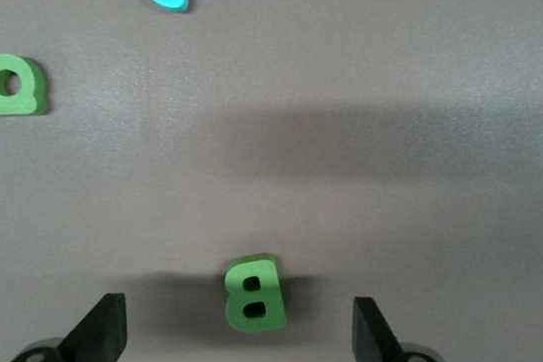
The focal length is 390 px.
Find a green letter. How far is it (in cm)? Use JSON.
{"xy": [5, 88], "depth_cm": 16.0}
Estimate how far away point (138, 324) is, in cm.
17.3
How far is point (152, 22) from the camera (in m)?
0.16
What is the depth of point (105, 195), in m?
0.17
